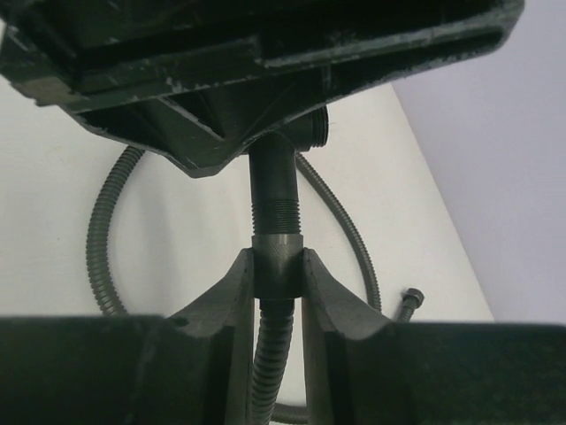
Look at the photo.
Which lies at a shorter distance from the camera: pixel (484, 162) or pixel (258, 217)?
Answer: pixel (258, 217)
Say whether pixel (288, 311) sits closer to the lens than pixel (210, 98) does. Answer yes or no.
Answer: no
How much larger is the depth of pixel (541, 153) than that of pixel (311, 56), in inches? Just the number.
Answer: 17
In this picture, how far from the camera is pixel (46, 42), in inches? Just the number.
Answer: 2
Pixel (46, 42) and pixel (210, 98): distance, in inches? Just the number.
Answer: 2
